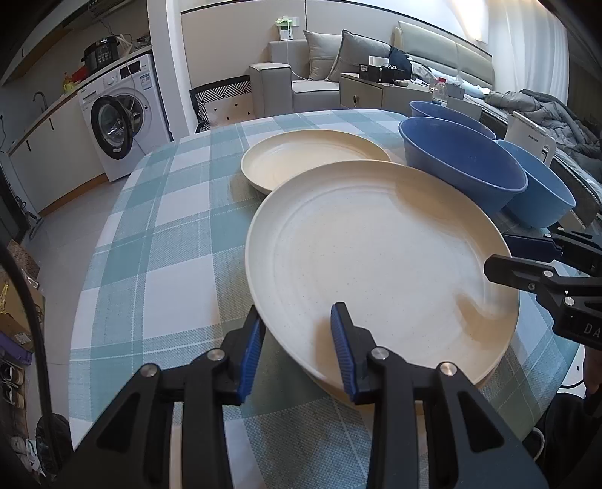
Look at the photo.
### Looking at this photo, is the grey sofa at column 302, row 74 or the large cream plate at column 377, row 255 farther from where the picture was taken?
The grey sofa.

### Judging from the image, how far is the grey sofa at column 302, row 74 from the washing machine at column 124, row 120?
Around 1.417 meters.

### I need the actual distance from pixel column 280, row 114 to the round table at column 157, row 233, not the on-screen one.
Around 1.305 meters.

### How far is the large cream plate at column 377, row 255 located from pixel column 185, row 105?
Around 1.772 meters.

### Is the washing machine at column 124, row 120 farther from the camera than pixel column 185, row 105?
No.

### Work out how far pixel column 264, row 291 is from the camera's viewpoint.
Around 0.126 meters.

### What's the z-distance of pixel column 246, row 145 from the camera?
Around 0.389 meters.

